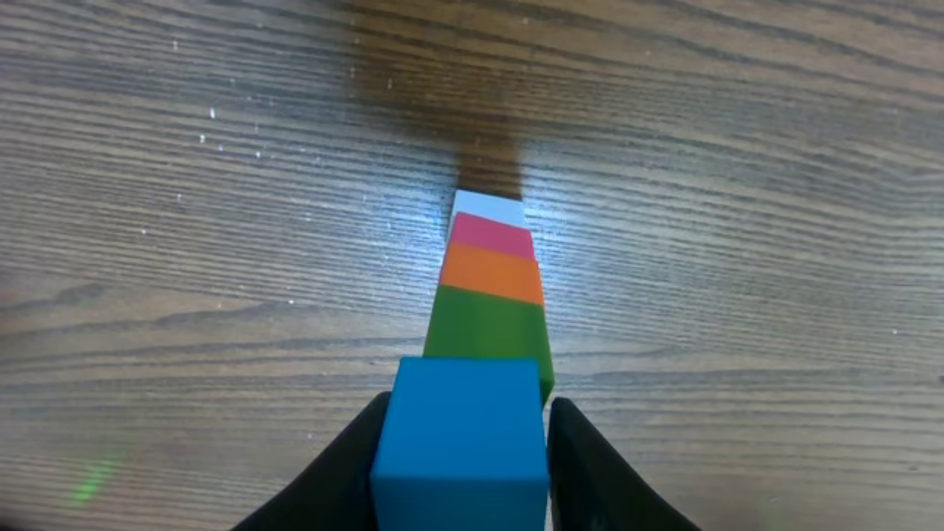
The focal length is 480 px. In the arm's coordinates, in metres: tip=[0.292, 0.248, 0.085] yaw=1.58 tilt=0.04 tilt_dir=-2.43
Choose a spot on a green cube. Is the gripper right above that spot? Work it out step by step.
Green cube: pixel (483, 325)
Where the gripper would land: (482, 233)
Offset right in the picture ≈ 0.002 m
Offset up in the picture ≈ 0.013 m (measured parallel to the ground, though from here the point appears below the landing spot)
Picture right, in the arm's axes = (cos(yaw), sin(yaw)) = (cos(1.58), sin(1.58)) = (-0.009, 1.000)
Picture up, in the arm's axes = (-sin(yaw), cos(yaw)) = (-1.000, -0.009)
Move = offset right * picture right + offset up * picture up = 0.002 * (-0.009, 1.000) + 0.013 * (-1.000, -0.009) = (-0.013, 0.002) m
Goal = tip + move = (0.292, 0.248) + (-0.013, 0.002) = (0.279, 0.250) m
Distance to move = sqrt((-0.013)^2 + 0.002^2) = 0.013 m
Lined up (within 0.02 m)? 0.013 < 0.02, so yes
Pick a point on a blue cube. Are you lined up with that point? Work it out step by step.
Blue cube: pixel (460, 462)
Where the gripper would land: (482, 233)
Offset right in the picture ≈ -0.001 m
Offset up in the picture ≈ 0.014 m (measured parallel to the ground, though from here the point appears below the landing spot)
Picture right, in the arm's axes = (cos(yaw), sin(yaw)) = (cos(1.58), sin(1.58)) = (-0.009, 1.000)
Picture up, in the arm's axes = (-sin(yaw), cos(yaw)) = (-1.000, -0.009)
Move = offset right * picture right + offset up * picture up = -0.001 * (-0.009, 1.000) + 0.014 * (-1.000, -0.009) = (-0.014, -0.001) m
Goal = tip + move = (0.292, 0.248) + (-0.014, -0.001) = (0.278, 0.247) m
Distance to move = sqrt((-0.014)^2 + (-0.001)^2) = 0.014 m
Lined up (within 0.02 m)? 0.014 < 0.02, so yes
